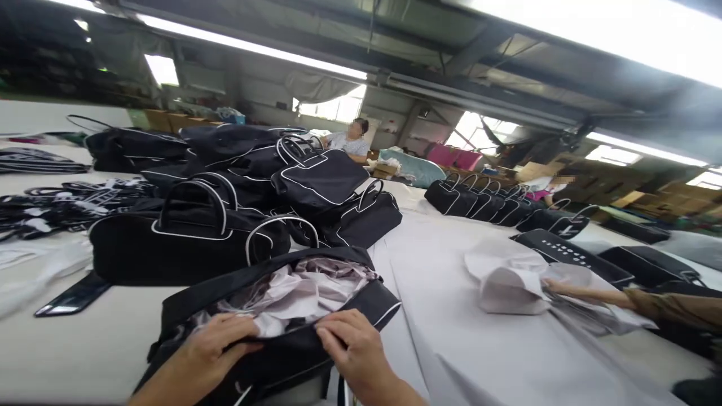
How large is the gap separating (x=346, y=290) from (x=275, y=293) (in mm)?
140

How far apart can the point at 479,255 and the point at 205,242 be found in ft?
3.939

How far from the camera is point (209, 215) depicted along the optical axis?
511 millimetres

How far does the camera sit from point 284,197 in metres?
0.657

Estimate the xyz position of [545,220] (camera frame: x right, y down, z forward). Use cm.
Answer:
(153.1, 21.5, 146.5)

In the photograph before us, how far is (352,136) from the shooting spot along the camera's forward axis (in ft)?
5.547

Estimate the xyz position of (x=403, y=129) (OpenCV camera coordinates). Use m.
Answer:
(1.775, -4.049, 7.493)

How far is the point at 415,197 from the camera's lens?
1.740 m

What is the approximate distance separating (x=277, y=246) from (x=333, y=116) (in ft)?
24.469

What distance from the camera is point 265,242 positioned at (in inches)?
20.49

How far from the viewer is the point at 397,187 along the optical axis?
6.553 ft

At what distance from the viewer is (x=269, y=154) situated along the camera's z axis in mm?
734

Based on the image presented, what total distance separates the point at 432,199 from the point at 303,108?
7.129m

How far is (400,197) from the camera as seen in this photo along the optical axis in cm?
173.0

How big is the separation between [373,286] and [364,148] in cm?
168.2

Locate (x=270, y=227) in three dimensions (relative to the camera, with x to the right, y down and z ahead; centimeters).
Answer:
(-36.4, 13.5, 69.7)

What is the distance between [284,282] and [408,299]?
19.79 inches

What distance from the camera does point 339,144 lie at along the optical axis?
162.5cm
